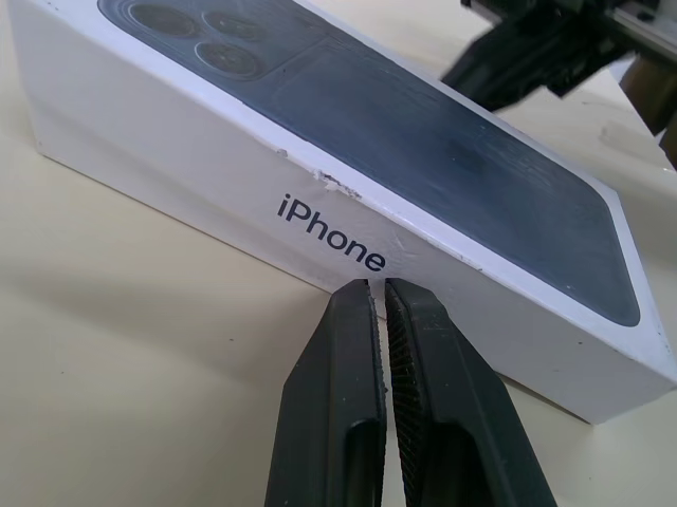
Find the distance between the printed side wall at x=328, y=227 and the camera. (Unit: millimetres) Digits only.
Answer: 95
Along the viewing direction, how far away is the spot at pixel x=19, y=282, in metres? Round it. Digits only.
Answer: 0.09
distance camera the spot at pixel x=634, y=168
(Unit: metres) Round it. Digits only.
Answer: 0.28
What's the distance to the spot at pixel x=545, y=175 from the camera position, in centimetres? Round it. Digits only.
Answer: 14
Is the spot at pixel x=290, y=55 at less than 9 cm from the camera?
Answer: nope
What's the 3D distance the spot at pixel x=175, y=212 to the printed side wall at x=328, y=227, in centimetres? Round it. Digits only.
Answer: 4
